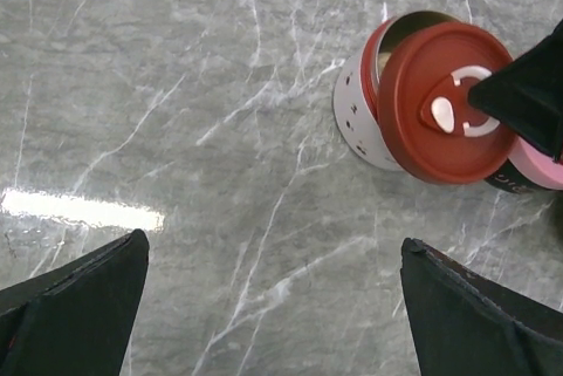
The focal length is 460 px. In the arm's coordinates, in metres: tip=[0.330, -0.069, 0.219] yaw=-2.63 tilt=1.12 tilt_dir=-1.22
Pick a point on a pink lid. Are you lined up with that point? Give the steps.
Pink lid: at (533, 164)
Going straight down, the gripper lands at: (196, 270)
Gap right in the picture: about 0.251 m
Gap up in the picture: about 0.087 m
Picture right, in the arm's axes = (cos(yaw), sin(yaw)) = (cos(-2.63), sin(-2.63)) = (-0.872, -0.490)
Picture up, in the arm's axes = (-sin(yaw), cos(yaw)) = (0.490, -0.872)
Move = gap right * picture right + gap up * picture up = 0.251 * (-0.872, -0.490) + 0.087 * (0.490, -0.872) = (-0.176, -0.199) m
Target = tip + move = (0.330, -0.069) + (-0.176, -0.199) = (0.154, -0.268) m
Length of the move = sqrt((-0.176)^2 + (-0.199)^2) = 0.266 m
Lined up (within 0.02 m)? 0.266 >= 0.02, so no
